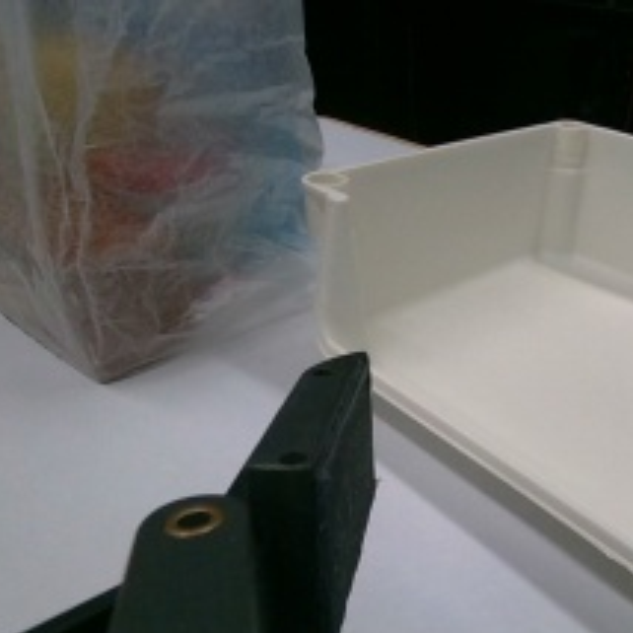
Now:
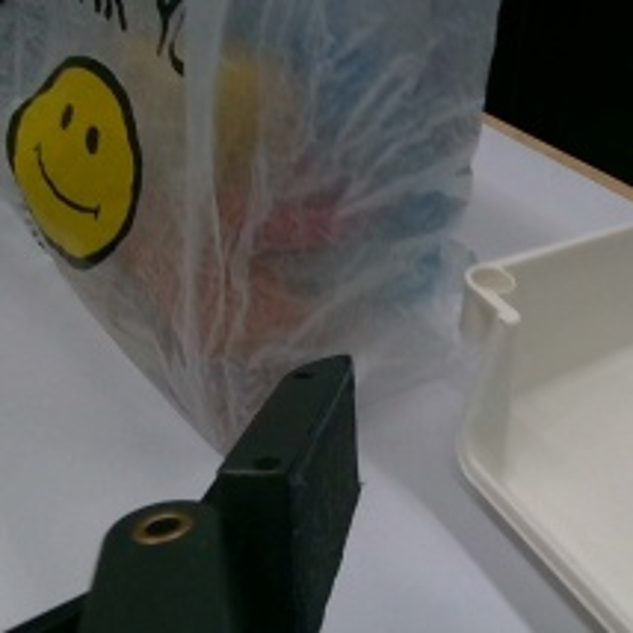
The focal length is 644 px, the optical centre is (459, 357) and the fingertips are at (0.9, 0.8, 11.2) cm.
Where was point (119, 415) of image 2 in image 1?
out of view
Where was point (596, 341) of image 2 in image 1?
[455, 261]
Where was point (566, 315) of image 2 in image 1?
[415, 228]
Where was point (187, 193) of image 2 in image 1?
[19, 121]
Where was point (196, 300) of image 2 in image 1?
[41, 212]
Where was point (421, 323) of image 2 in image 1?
[286, 254]
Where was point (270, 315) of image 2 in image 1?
[114, 211]
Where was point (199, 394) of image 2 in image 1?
[60, 307]
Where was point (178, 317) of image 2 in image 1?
[30, 237]
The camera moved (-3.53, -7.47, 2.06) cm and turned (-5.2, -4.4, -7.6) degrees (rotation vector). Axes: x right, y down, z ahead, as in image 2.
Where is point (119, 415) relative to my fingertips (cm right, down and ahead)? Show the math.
In image 1: out of view, so can't triangulate
Depth ≈ 27.2 cm
Right of the camera = (x − centre x) × depth ÷ focal length = (119 − 459) × 27.2 ÷ 644 = -14.4 cm
Down from the camera = (y − centre y) × depth ÷ focal length = (415 − 357) × 27.2 ÷ 644 = 2.4 cm
Offset = (right, down, depth) − fingertips = (-14.4, 2.4, 27.2) − (0.9, 0.8, 11.2) = (-15.3, 1.6, 16.0) cm
Between the fingers? no
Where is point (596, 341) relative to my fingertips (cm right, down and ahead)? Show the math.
In image 1: (455, 261)
Lens distortion: small
With the camera's turn undone = (455, 261) rotated by (5.2, 4.4, 7.6) degrees = (522, 204)
Disparity in y = 204 − 341 = -137 px
Pixels from centre = 204 − 357 = -153 px
Depth = (focal length × move down − pixels from centre × move ahead) ÷ disparity = (644 × (-7.47) − (-153) × 2.06) ÷ (-137) = (-4810.68 − (-315.18)) ÷ (-137) = -4495.5 ÷ (-137) = 32.8 cm
Right of the camera = (x − centre x) × depth ÷ focal length = (596 − 459) × 32.8 ÷ 644 = 7.0 cm
Down from the camera = (y − centre y) × depth ÷ focal length = (341 − 357) × 32.8 ÷ 644 = -0.8 cm
Offset = (right, down, depth) − fingertips = (7.0, -0.8, 32.8) − (0.9, 0.8, 11.2) = (6.1, -1.6, 21.6) cm
Between the fingers? no
